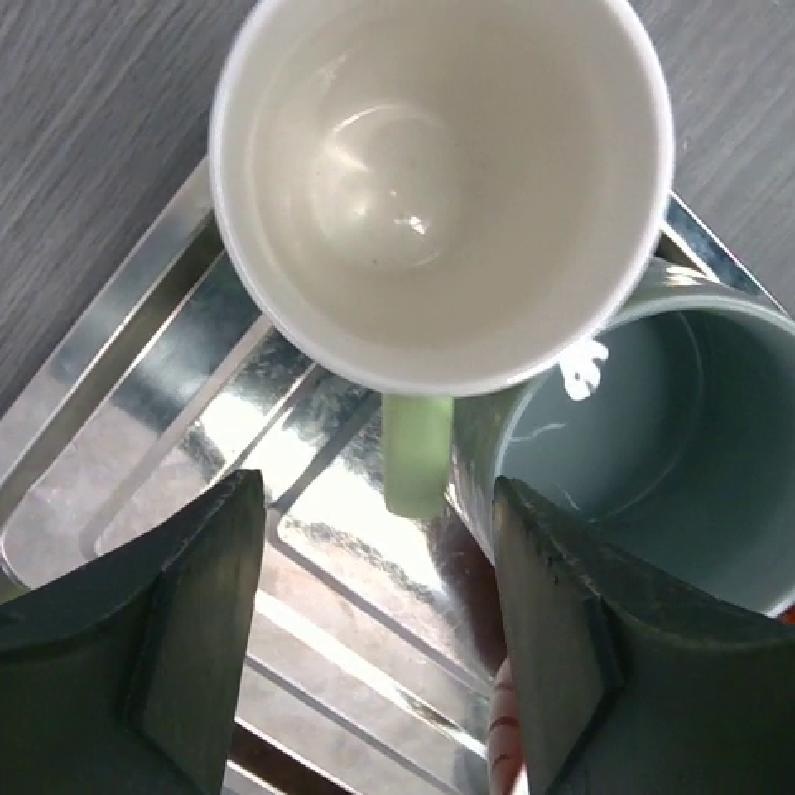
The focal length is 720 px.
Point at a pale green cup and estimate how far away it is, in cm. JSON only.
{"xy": [443, 139], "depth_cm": 20.8}
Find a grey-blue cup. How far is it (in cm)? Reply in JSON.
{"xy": [706, 459], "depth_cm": 22.7}
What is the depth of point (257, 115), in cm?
12.4
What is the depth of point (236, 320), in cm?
22.8
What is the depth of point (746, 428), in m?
0.209
